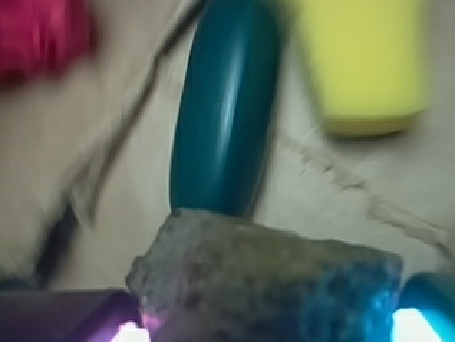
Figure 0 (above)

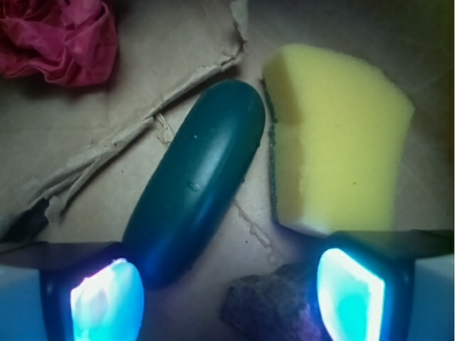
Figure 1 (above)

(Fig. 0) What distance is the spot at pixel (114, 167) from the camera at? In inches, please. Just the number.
6.0
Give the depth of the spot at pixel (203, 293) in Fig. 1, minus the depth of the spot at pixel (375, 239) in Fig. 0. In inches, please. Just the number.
-2.2
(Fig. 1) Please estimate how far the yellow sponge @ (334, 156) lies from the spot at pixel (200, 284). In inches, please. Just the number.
2.4
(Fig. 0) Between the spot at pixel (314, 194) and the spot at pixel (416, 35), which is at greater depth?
spot at pixel (314, 194)
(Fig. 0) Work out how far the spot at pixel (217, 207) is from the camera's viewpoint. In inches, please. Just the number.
5.0
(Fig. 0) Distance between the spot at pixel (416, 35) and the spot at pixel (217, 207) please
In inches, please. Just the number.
2.6
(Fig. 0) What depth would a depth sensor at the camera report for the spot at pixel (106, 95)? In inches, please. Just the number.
6.1
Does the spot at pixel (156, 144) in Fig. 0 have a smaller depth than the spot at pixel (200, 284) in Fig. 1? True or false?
False.
